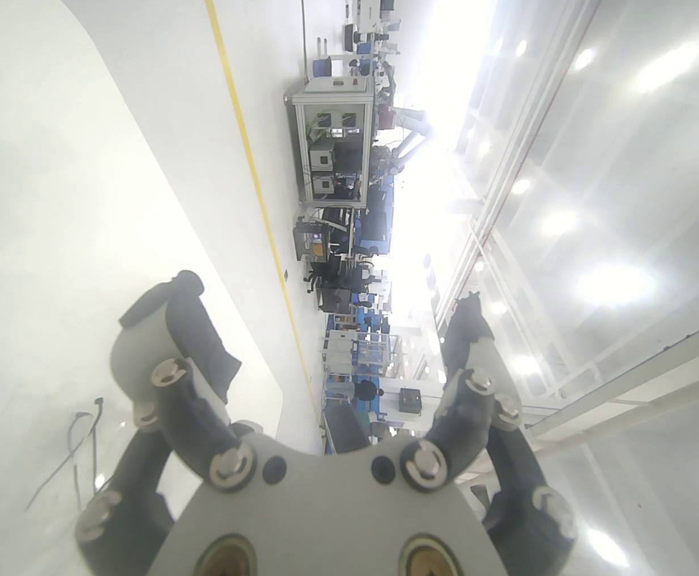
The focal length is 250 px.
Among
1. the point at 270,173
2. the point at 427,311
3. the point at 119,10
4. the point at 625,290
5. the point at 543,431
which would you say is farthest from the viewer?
the point at 427,311

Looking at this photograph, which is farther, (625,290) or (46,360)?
(625,290)

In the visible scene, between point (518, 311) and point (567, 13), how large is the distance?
4922 millimetres

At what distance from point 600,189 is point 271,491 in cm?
529.1

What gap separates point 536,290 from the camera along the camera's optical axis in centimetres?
488.7

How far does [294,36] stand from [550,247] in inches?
194.56

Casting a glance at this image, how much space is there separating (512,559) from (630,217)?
472.5 cm

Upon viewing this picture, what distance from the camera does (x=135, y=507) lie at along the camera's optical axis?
6.5cm

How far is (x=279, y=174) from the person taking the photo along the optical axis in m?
2.492

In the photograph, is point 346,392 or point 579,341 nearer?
point 579,341

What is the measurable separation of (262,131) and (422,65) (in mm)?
5773

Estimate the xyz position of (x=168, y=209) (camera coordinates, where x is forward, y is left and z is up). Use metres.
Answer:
(0.381, 0.286, 0.123)

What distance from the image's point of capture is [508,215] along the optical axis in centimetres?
567.6

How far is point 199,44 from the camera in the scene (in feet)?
4.141

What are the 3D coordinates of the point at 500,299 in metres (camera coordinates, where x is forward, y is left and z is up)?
(5.791, -3.295, -0.266)

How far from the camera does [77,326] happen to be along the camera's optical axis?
0.252 meters

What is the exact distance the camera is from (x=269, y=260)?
242.0cm

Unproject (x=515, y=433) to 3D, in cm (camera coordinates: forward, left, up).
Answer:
(8.3, -5.2, -4.6)

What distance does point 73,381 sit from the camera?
0.243m

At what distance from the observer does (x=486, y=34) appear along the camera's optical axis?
5569mm

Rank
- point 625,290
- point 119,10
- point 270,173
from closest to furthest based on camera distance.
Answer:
point 119,10, point 270,173, point 625,290

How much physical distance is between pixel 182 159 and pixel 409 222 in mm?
5801

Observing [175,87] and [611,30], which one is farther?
[611,30]
